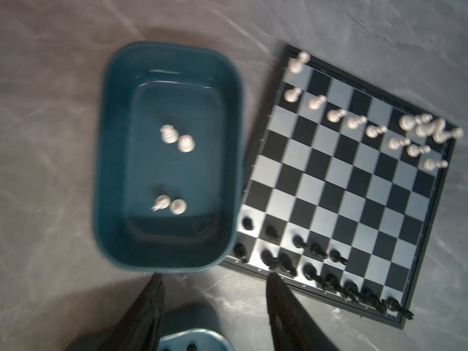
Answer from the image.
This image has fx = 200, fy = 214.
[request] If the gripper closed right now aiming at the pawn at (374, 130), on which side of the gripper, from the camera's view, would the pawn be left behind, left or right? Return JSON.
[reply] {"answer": "right"}
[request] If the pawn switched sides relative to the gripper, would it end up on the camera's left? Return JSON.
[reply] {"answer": "yes"}
